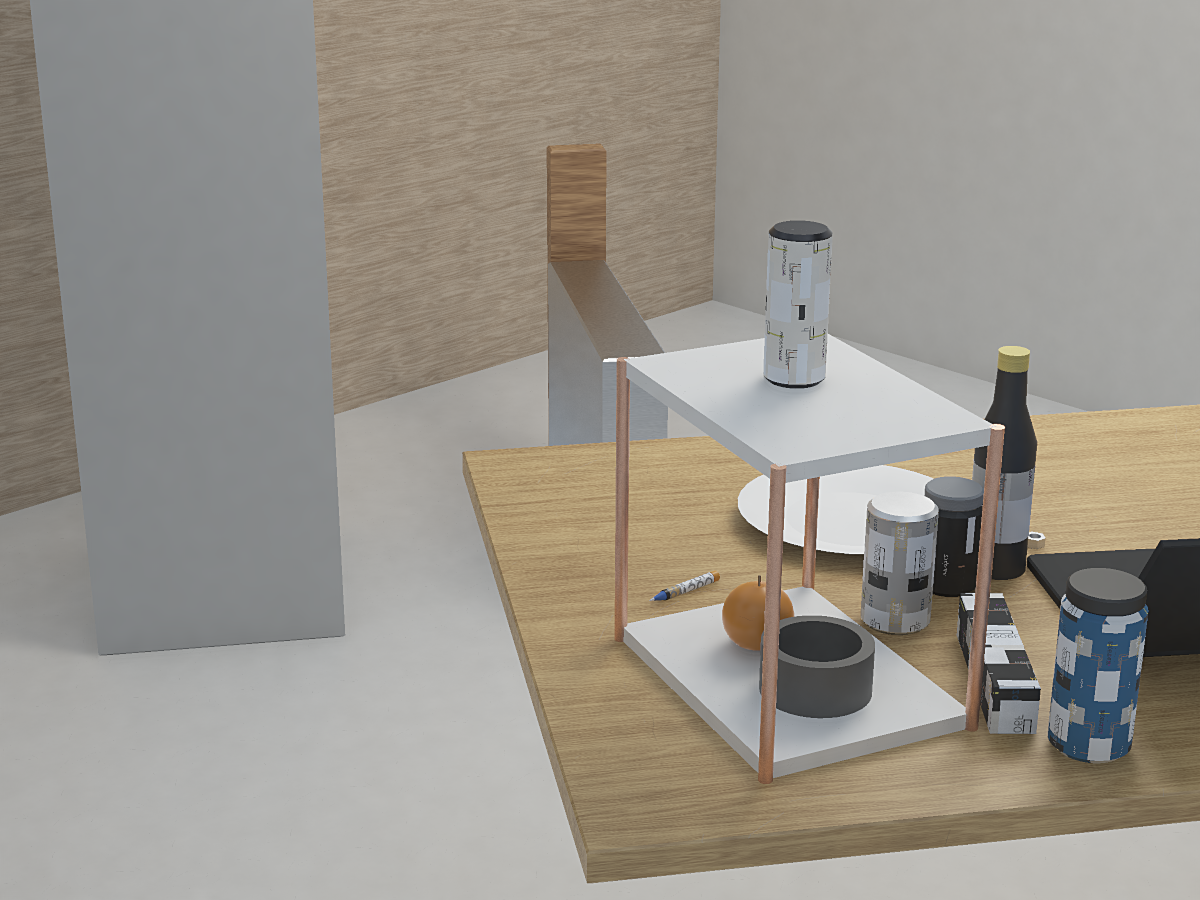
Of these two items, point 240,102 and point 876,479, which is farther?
point 240,102

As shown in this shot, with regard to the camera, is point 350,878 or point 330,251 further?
point 330,251

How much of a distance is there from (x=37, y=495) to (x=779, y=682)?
271.2cm

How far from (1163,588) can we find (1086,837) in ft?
4.306

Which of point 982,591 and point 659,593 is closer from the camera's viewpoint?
point 982,591

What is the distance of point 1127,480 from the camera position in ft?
7.066

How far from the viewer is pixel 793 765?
1.571 metres

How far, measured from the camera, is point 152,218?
3.114 meters

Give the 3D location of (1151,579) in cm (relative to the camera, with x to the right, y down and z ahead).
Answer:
(47.2, 11.1, 164.2)

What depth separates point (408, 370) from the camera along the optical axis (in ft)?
15.167

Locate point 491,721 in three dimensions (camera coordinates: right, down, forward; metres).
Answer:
(-0.180, 0.449, 3.176)

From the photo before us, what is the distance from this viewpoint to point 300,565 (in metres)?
3.386

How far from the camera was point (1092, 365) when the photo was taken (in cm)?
449.6

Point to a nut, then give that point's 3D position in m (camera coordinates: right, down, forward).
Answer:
[1036,540], at (0.450, 0.093, 1.978)

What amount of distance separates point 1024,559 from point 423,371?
2883 millimetres

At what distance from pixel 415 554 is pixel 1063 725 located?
231.8cm

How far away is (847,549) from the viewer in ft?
6.389

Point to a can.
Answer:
[899, 562]

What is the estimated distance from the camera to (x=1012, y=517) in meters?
1.889
